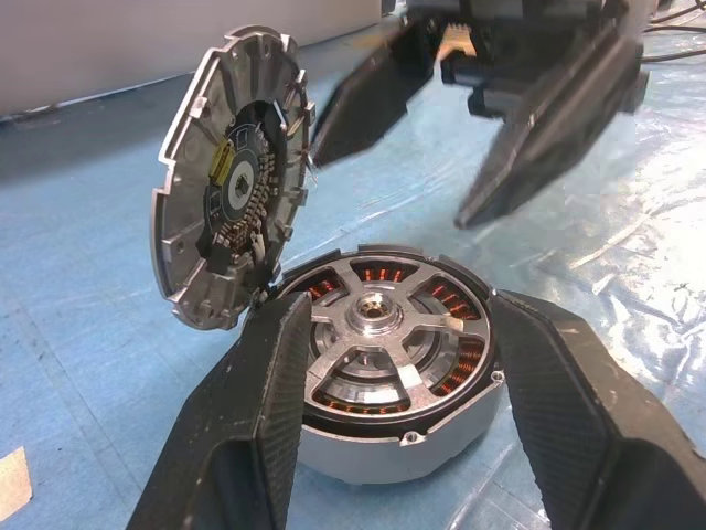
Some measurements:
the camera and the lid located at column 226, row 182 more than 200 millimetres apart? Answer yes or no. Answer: No.
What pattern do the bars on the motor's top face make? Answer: The silver bars spread out from the center like the spokes of a wheel.
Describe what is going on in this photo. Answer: An opened round motor sits on a blue surface between two black gripper fingers, with its round metal cover tilted up beside it. Another pair of dark jaws reaches in from above. Shiny clear plastic covers part of the surface on the right.
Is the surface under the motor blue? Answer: Yes, the surface under the motor is blue.
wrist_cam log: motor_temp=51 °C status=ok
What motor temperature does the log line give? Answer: 51 °C
